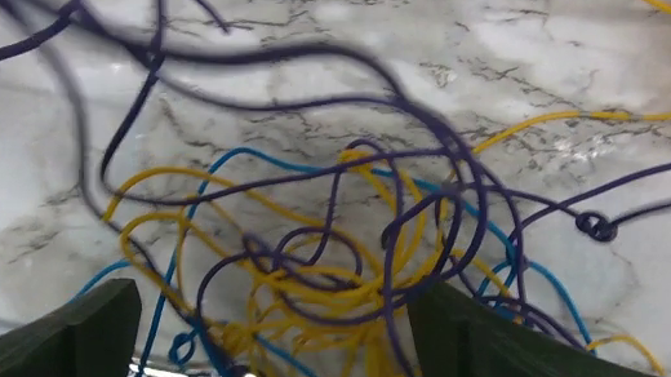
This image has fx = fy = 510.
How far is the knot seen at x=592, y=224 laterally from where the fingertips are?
Right 99 millimetres.
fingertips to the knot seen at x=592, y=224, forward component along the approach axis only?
Around 18 millimetres.
